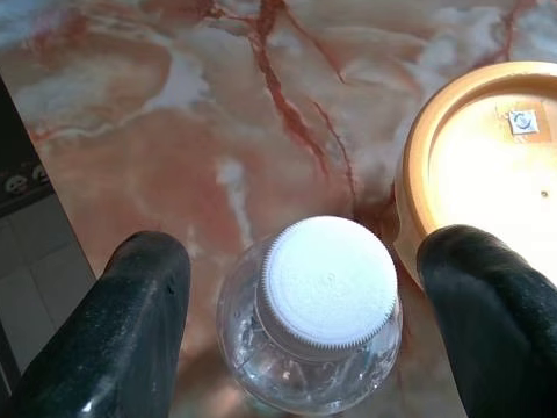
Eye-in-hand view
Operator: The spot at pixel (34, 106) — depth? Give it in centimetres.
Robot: 27.6 centimetres.
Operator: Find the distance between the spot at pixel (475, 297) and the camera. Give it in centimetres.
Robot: 8.2 centimetres.
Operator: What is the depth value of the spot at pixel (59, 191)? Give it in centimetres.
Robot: 25.4 centimetres.
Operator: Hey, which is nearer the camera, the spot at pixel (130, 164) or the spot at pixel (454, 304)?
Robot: The spot at pixel (454, 304).
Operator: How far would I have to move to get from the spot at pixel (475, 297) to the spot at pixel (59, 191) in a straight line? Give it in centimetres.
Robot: 23.2 centimetres.
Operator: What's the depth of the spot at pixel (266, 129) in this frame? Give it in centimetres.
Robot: 27.3 centimetres.
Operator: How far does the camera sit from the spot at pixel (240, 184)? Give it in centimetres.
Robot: 25.7 centimetres.
